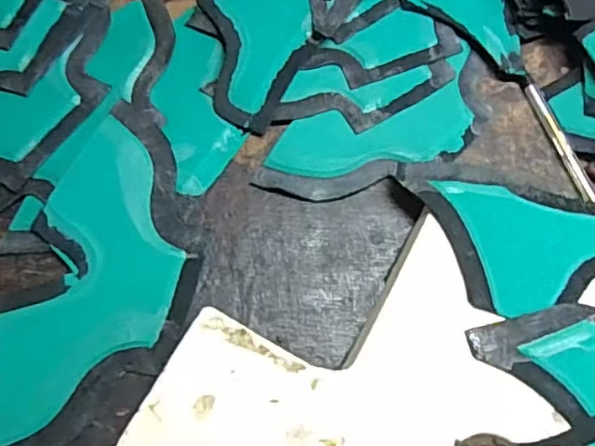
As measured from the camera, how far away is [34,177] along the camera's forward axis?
1.081 feet

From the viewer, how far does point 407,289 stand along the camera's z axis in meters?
0.302

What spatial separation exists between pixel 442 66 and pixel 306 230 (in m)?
0.140

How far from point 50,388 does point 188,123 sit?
159 millimetres

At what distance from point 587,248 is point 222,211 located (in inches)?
8.02

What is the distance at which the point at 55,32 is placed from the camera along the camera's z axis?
0.355 metres

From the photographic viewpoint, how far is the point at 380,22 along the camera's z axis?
36.2 cm

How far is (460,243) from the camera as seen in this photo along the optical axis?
30.7 centimetres

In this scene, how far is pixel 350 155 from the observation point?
1.123 ft

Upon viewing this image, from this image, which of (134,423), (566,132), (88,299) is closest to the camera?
(134,423)

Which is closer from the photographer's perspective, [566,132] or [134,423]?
[134,423]

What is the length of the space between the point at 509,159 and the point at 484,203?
0.183 ft

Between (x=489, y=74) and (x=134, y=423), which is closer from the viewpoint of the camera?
(x=134, y=423)

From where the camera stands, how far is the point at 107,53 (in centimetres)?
35.6

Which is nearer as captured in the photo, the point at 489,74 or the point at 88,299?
the point at 88,299

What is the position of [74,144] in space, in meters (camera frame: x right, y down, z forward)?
(-0.127, -0.046, 0.335)

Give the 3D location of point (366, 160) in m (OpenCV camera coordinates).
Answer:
(0.042, -0.038, 0.343)

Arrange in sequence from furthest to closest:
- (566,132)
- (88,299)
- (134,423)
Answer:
1. (566,132)
2. (88,299)
3. (134,423)

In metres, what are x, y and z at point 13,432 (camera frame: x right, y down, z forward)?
(-0.136, 0.099, 0.295)

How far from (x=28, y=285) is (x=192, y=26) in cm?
18.1

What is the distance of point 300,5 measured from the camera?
1.173 ft

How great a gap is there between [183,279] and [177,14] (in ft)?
0.570

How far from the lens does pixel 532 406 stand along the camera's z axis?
28.4 centimetres
